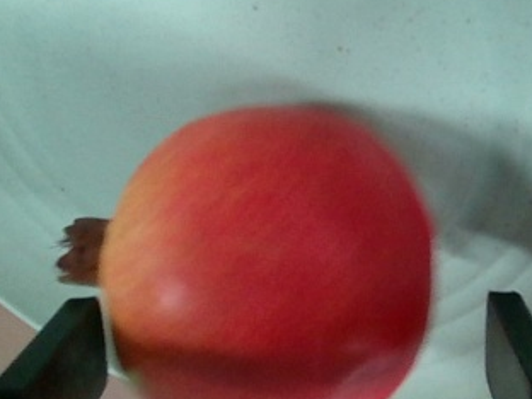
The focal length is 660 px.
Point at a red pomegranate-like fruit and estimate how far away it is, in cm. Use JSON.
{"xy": [270, 273], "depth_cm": 12.3}
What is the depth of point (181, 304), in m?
0.12
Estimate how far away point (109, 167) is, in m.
0.19
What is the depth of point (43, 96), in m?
0.18
